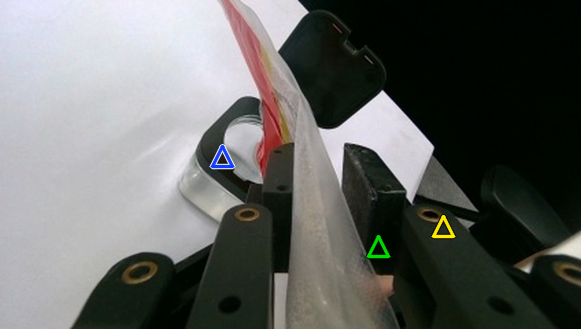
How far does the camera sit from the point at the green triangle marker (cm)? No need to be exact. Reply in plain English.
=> Approximately 8cm.
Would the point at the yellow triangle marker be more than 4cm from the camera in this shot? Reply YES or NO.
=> YES
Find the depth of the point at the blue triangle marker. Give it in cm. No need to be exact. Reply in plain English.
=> It's 20cm away.
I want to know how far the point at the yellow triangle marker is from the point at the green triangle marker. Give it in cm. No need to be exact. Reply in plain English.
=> Straight line: 2cm.
